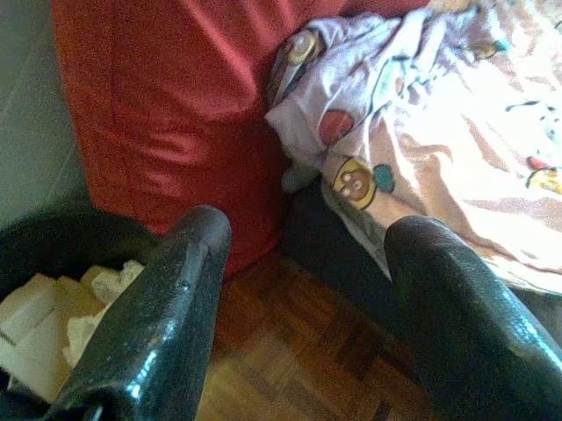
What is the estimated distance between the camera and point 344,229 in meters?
0.715

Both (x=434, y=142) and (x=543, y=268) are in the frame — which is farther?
(x=434, y=142)

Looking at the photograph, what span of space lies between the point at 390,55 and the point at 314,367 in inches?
26.25

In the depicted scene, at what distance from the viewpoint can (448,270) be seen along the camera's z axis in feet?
0.230

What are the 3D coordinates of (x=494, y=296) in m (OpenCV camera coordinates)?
(0.037, 0.015, 0.061)

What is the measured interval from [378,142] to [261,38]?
0.813 feet

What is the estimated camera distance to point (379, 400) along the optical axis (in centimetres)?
78.9

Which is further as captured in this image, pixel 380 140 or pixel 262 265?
pixel 262 265

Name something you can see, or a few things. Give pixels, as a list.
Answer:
- bin (62, 254)

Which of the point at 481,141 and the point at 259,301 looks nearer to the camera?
the point at 481,141

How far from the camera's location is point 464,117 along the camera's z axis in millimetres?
619

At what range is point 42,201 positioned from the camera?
53.0 cm

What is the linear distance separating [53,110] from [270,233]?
50.6cm

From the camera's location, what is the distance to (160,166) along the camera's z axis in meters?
0.511

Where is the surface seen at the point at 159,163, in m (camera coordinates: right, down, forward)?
(-0.173, -0.065, 0.506)

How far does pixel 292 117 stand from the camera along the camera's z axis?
1.874 feet

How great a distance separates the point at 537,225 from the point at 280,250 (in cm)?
57.1

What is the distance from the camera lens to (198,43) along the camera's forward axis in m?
0.394
